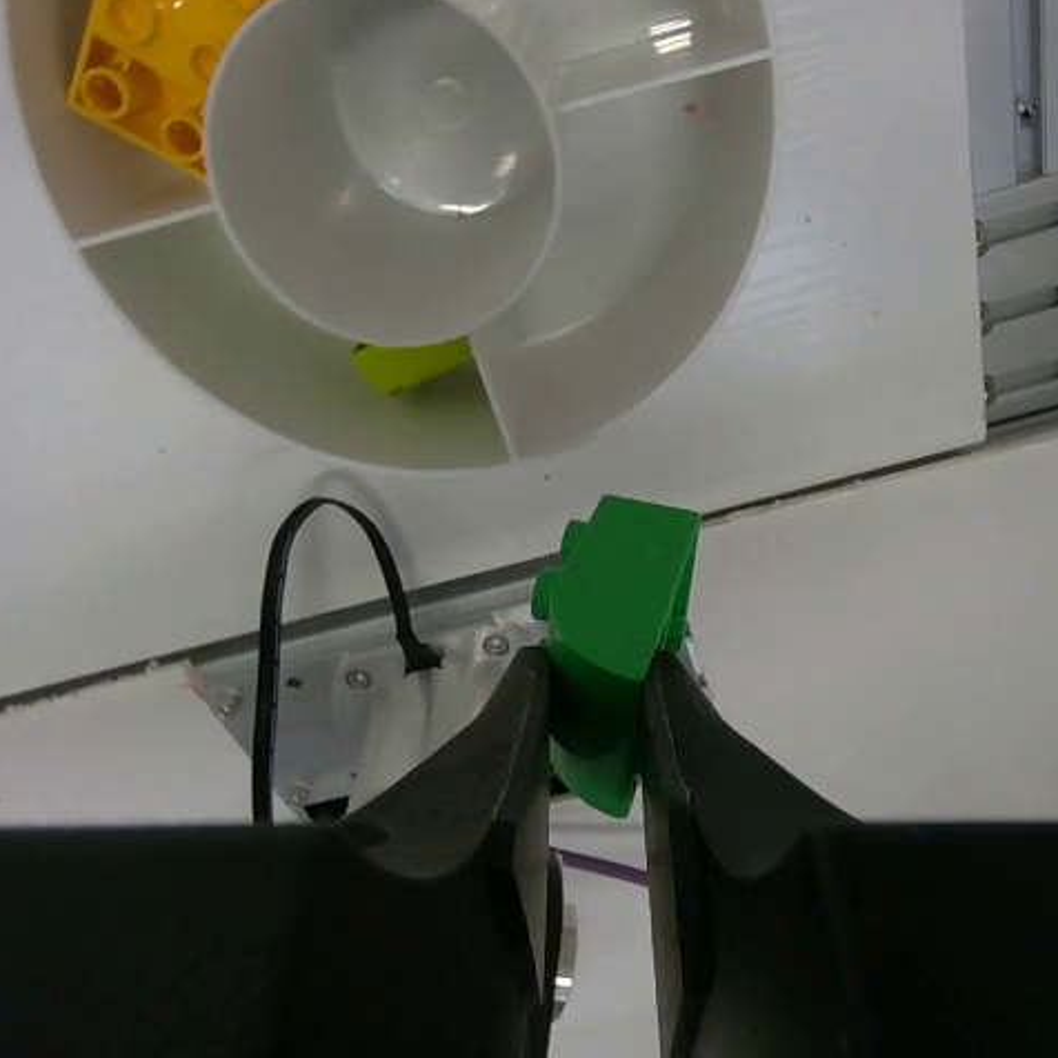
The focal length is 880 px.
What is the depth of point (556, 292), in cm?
25.5
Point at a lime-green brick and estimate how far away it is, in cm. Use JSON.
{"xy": [410, 363], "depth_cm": 22.2}
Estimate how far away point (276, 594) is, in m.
0.291
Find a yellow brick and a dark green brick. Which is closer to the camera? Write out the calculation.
Yellow brick: pixel (143, 58), depth ≈ 17.4 cm
Dark green brick: pixel (610, 625), depth ≈ 13.2 cm
Compare the depths: 13.2 < 17.4
Answer: dark green brick
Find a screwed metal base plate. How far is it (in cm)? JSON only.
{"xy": [354, 681], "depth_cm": 34.2}
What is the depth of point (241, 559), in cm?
33.8
